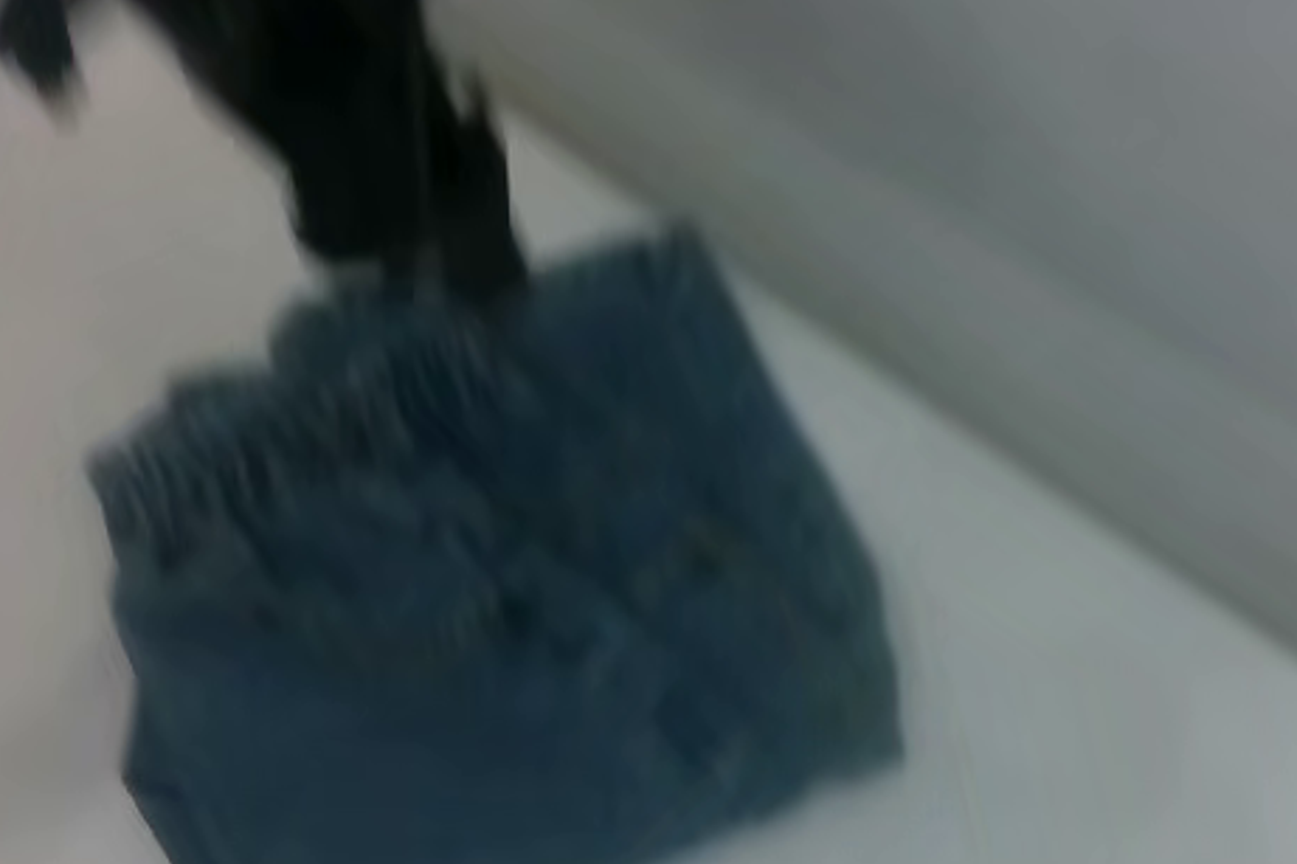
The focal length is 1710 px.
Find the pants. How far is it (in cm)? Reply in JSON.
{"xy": [496, 634], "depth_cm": 64.9}
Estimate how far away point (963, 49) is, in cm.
64.2
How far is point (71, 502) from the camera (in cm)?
69.9
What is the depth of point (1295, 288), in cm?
62.8
